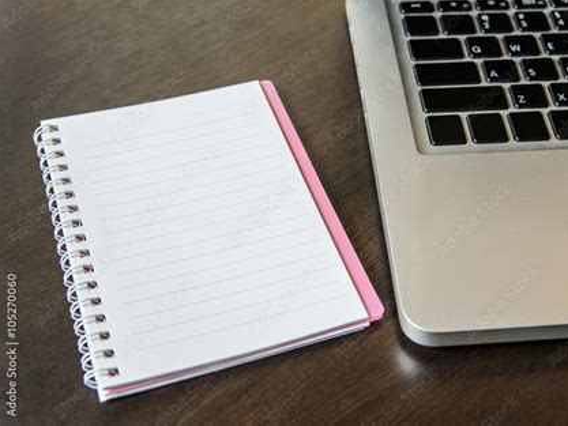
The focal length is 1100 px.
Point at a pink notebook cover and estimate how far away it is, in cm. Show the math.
Position in the image: (326, 206)
Endpoints: (263, 80), (377, 317)
Apparent size = √((377 - 263)² + (317 - 80)²) = 263 px
Real size ≈ 12.0 cm
Distance from the camera = focal length · real size / apparent size = 1100 · 12.0 / 263 = 50.2 cm
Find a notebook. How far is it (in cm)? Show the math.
Position in the image: (195, 237)
Endpoints: (37, 150), (364, 327)
Apparent size = √((364 - 37)² + (327 - 150)²) = 372 px
Real size ≈ 16.8 cm
Distance from the camera = focal length · real size / apparent size = 1100 · 16.8 / 372 = 49.7 cm
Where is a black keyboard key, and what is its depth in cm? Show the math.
Position in the image: (463, 98)
Endpoints: (421, 100), (506, 98)
Apparent size = √((506 - 421)² + (100 - 98)²) = 85 px
Real size ≈ 4.1 cm
Distance from the camera = focal length · real size / apparent size = 1100 · 4.1 / 85 = 53.1 cm
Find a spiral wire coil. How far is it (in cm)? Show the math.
Position in the image: (74, 260)
Endpoints: (44, 127), (96, 388)
Apparent size = √((96 - 44)² + (388 - 127)²) = 266 px
Real size ≈ 11.8 cm
Distance from the camera = focal length · real size / apparent size = 1100 · 11.8 / 266 = 48.8 cm
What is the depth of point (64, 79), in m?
0.566
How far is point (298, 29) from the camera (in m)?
0.598
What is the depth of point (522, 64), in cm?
54.3
